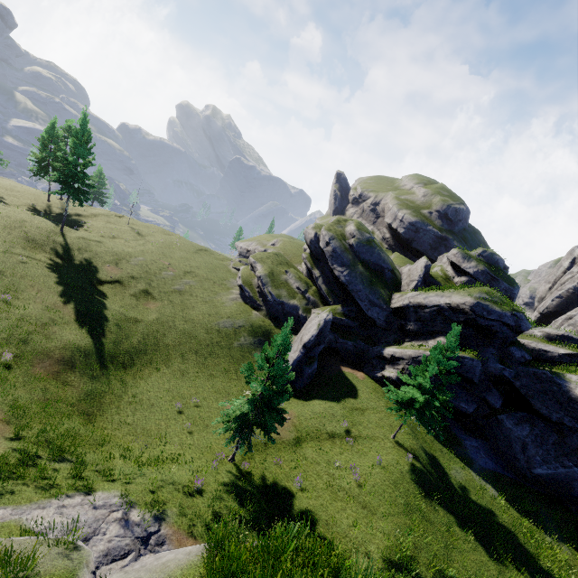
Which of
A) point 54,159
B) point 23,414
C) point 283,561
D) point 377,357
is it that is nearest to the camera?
point 283,561

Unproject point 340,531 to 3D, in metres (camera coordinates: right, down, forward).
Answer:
(2.98, 13.91, 16.58)

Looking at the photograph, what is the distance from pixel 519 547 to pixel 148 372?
30466 millimetres

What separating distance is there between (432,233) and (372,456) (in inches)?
1713

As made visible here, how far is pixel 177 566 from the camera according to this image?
7098 millimetres

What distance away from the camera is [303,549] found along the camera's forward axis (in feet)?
23.9

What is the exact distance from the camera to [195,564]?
7.01m

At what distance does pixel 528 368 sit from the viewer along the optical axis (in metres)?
25.8

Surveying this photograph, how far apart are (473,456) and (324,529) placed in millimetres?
17414

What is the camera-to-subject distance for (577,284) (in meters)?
49.3

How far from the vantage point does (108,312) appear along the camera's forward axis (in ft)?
96.1

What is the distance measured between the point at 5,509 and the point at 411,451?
2390cm

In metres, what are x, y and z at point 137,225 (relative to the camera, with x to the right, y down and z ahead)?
(-29.51, -12.42, 56.38)

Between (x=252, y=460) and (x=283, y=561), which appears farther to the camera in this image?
(x=252, y=460)

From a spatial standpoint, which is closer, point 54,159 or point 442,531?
point 442,531

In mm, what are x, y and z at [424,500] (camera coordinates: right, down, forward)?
(8789, 13786, 18812)

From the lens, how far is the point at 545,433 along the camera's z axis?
80.8 ft

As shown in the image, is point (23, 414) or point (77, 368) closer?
point (23, 414)

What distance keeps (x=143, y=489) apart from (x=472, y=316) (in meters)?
26.7

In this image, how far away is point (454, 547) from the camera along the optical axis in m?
17.1

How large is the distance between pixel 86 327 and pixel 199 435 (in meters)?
14.5

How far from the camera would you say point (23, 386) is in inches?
720

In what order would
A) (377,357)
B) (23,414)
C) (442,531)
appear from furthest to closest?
(377,357) → (442,531) → (23,414)
